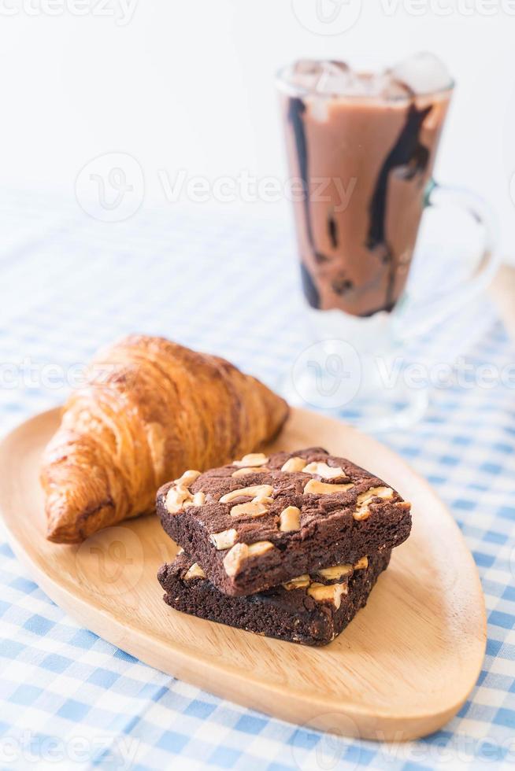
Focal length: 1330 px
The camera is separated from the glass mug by 54.8 centimetres.
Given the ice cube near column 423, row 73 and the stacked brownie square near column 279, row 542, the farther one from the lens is the ice cube.
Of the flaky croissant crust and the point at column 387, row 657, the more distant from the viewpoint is the flaky croissant crust.
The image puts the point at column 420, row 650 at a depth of 41.7 centimetres.
